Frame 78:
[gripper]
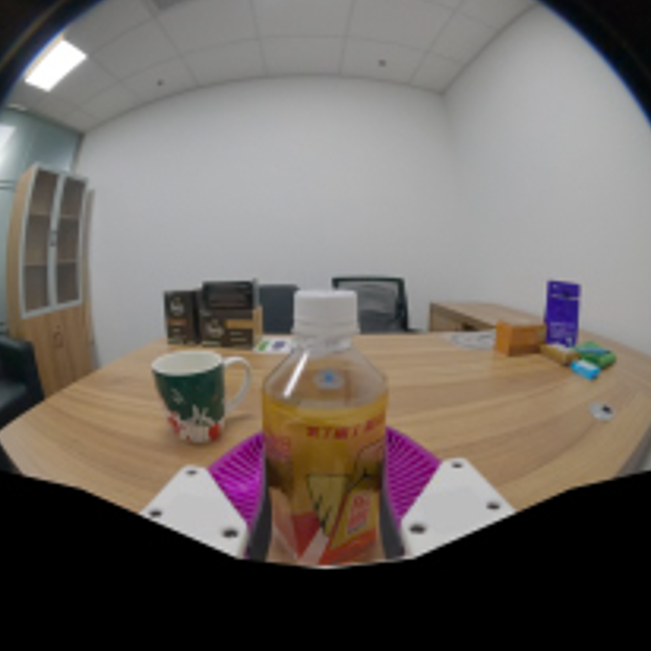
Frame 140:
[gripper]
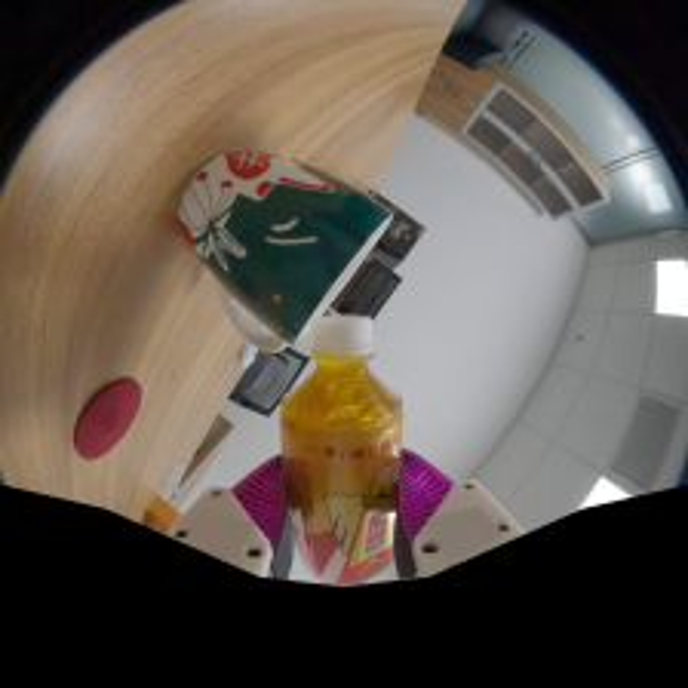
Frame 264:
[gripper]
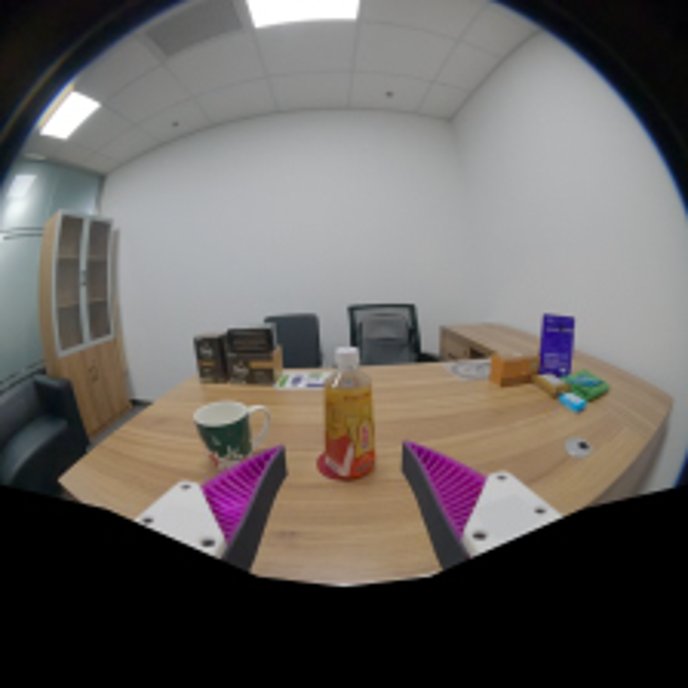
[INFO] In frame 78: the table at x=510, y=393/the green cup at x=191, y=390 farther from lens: table
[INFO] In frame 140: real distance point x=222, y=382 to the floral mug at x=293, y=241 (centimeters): 50.5
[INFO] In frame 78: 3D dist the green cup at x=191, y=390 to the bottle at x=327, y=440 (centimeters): 21.2
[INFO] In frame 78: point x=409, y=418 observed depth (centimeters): 34.5
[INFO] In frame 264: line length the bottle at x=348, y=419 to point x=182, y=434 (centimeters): 36.7
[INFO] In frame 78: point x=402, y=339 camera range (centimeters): 76.9
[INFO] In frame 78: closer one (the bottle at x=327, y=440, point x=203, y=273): bottle at x=327, y=440
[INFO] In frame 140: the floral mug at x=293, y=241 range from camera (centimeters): 9.9
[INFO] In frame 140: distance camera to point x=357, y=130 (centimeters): 23.9
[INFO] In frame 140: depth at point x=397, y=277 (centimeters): 50.3
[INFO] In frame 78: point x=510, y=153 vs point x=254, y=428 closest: point x=254, y=428
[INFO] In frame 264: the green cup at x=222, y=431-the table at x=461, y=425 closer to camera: green cup
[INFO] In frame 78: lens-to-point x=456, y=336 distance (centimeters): 79.6
